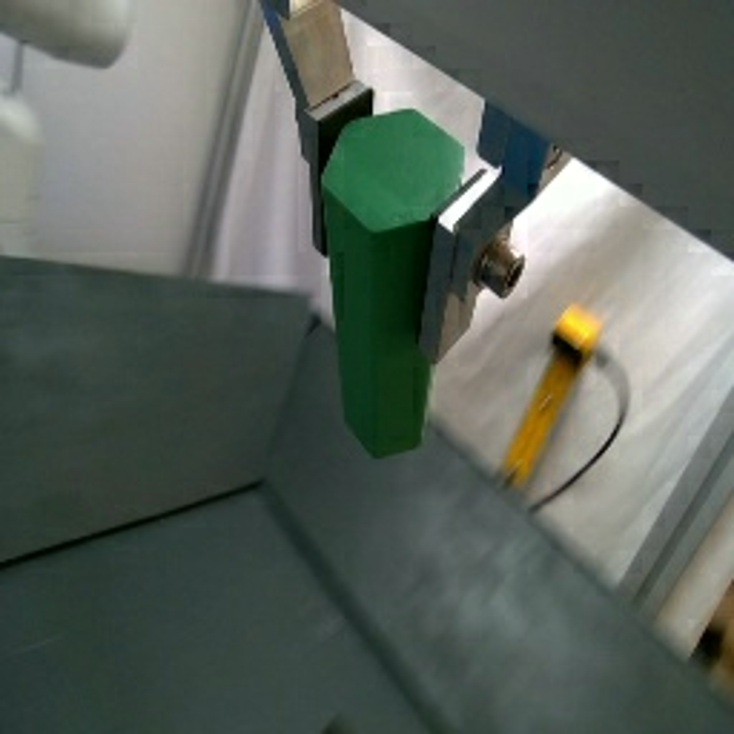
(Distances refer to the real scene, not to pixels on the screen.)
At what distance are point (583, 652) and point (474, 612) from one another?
11.1cm

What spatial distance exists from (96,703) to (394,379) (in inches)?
13.23

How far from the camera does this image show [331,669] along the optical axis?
451 millimetres

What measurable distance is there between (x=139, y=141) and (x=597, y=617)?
965mm

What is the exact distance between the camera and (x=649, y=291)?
53.4cm

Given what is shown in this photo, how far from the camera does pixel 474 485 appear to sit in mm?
552

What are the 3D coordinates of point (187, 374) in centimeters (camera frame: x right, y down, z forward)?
(-20.4, 0.4, 53.6)

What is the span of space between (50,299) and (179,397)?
0.148 m

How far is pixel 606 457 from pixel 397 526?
0.903 ft

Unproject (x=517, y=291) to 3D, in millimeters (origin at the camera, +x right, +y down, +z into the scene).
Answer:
(212, -79, 596)

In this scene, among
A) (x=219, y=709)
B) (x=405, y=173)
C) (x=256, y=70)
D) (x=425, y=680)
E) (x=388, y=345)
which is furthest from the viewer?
(x=256, y=70)

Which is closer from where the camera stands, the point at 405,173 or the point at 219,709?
the point at 405,173

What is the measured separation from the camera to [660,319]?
529mm

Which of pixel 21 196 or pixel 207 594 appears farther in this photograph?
pixel 21 196

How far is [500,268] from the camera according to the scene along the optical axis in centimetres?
11.6

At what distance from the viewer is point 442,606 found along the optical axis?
1.630ft

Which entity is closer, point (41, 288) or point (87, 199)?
point (41, 288)

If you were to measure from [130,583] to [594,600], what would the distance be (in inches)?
18.65

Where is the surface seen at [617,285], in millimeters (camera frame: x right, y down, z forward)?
(320, -78, 549)

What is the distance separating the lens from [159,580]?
0.441m

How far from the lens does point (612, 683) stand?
441mm

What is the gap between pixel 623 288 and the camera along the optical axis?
21.51 inches

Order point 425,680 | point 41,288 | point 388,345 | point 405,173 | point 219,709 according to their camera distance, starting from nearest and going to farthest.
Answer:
point 405,173 → point 388,345 → point 219,709 → point 41,288 → point 425,680
